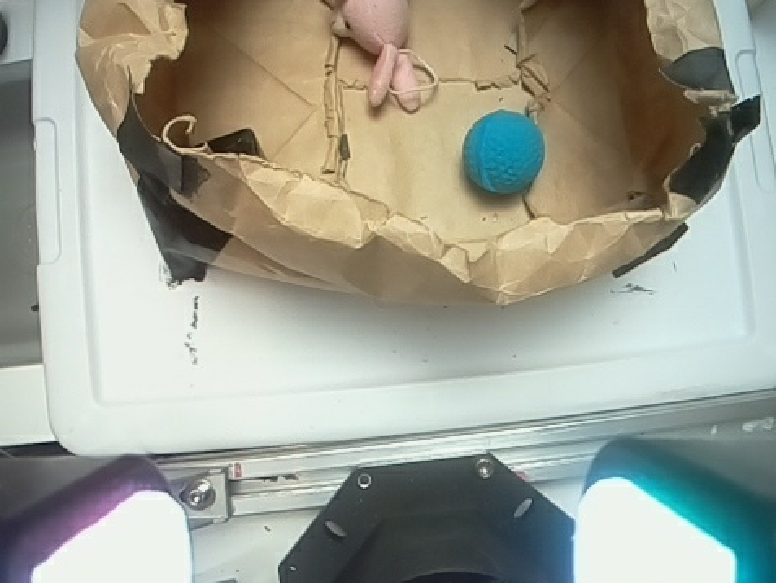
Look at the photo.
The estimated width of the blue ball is 1.6 inches.
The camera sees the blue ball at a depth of 10.3 inches.
